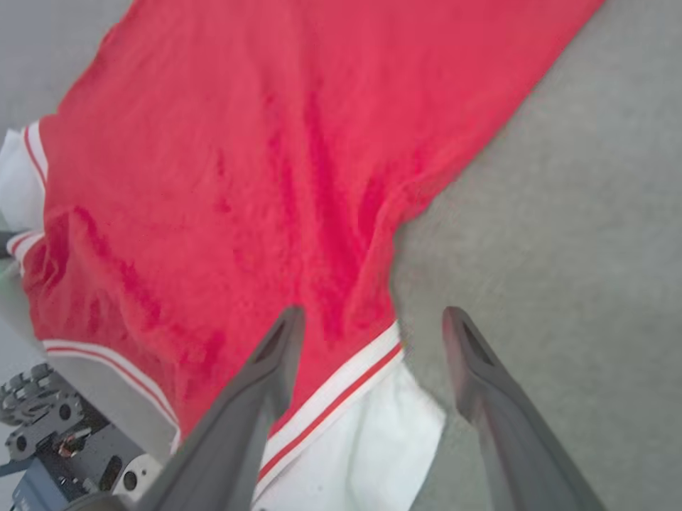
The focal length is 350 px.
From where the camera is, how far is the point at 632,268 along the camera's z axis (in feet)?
0.541

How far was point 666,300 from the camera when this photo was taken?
0.157 metres

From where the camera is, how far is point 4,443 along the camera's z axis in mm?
473

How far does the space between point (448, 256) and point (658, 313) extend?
4.23 inches

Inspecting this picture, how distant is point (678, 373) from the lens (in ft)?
0.484

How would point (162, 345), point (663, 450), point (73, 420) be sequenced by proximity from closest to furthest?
point (663, 450) → point (162, 345) → point (73, 420)

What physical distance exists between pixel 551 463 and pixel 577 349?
137 millimetres

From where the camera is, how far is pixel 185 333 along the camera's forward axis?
0.767 ft

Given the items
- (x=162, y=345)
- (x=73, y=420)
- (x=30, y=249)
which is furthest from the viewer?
(x=73, y=420)

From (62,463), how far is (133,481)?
114 mm

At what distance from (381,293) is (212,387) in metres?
0.120

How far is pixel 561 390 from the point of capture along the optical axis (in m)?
0.162

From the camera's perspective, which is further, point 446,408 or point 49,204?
point 49,204

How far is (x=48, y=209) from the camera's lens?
11.40 inches

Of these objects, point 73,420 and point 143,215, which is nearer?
point 143,215

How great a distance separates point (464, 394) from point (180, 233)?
0.742ft

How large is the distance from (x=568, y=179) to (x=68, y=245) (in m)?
0.345

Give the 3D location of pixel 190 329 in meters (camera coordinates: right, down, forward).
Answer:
(-0.098, 0.048, 0.233)

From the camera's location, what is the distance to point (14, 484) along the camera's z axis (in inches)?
18.54

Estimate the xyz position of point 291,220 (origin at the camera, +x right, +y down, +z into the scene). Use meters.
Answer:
(-0.029, -0.021, 0.219)

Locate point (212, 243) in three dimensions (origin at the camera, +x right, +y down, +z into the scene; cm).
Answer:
(-8.5, -0.8, 24.1)

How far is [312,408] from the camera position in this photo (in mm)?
197

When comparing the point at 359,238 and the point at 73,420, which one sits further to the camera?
the point at 73,420
